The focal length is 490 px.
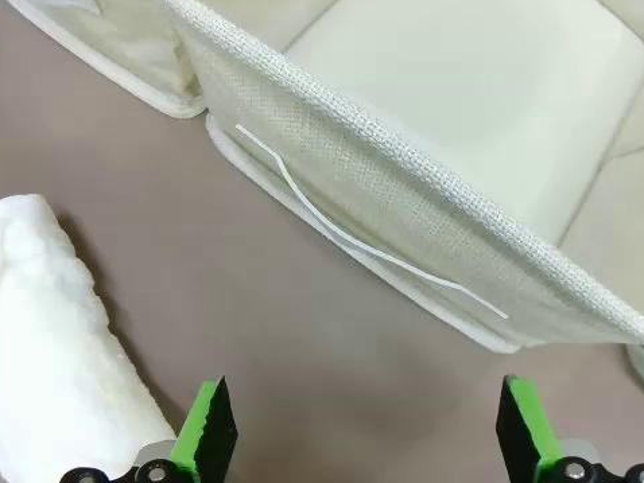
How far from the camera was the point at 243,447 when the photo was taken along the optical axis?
0.24 meters

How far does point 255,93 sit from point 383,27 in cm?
17.1

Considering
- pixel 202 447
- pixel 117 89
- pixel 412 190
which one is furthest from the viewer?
pixel 117 89

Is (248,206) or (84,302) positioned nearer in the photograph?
(84,302)

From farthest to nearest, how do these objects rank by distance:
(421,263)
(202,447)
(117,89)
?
(117,89) > (421,263) > (202,447)

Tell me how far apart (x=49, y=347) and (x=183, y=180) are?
0.392ft

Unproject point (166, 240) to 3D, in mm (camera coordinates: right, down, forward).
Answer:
(-84, -1, 255)

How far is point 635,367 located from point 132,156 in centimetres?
32.9

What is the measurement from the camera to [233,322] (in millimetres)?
249

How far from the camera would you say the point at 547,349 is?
256 millimetres

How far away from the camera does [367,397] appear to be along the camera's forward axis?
24.6 cm

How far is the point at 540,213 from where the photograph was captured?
267 mm

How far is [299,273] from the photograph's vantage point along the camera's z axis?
0.26 meters

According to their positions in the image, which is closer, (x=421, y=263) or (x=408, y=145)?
(x=408, y=145)

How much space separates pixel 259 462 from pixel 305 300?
8.9 centimetres

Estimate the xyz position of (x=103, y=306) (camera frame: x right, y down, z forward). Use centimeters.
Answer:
(-10.9, 3.1, 22.5)

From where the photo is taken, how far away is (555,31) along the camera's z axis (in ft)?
0.97

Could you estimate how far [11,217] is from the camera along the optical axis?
192mm

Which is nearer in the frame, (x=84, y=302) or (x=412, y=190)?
(x=412, y=190)

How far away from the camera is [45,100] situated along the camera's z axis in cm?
26.6

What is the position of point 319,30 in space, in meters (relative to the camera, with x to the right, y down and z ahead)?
(-0.003, -0.128, 0.279)

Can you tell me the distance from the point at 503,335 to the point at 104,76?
0.27m

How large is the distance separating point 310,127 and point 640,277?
140 mm
